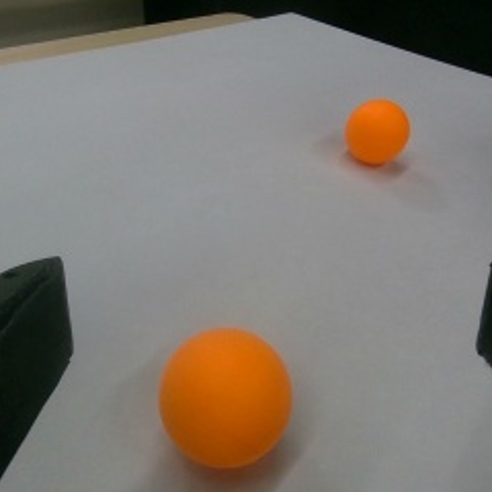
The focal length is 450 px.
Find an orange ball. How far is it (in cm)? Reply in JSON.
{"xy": [224, 384], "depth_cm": 12.1}
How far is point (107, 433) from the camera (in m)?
0.145
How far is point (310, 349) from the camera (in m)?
0.177
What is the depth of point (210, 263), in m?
0.210
